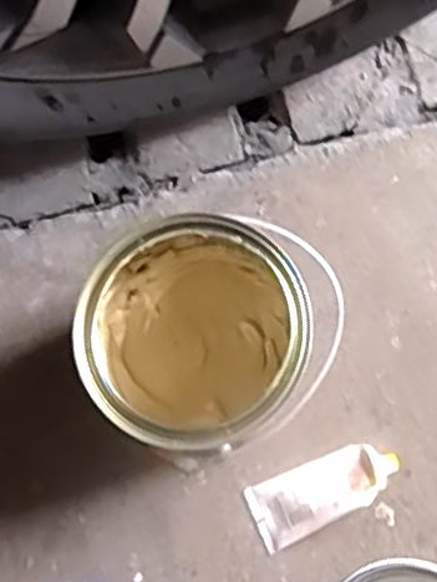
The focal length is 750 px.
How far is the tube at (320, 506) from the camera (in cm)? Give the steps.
Edge pixels: (253, 523), (399, 461)
True size ≈ 12.6 cm
Apparent size = sqrt((399 - 253)^2 + (523 - 461)^2) = 159 px
Depth = focal length * true size / apparent size = 750 * 12.6 / 159 = 59.4 cm
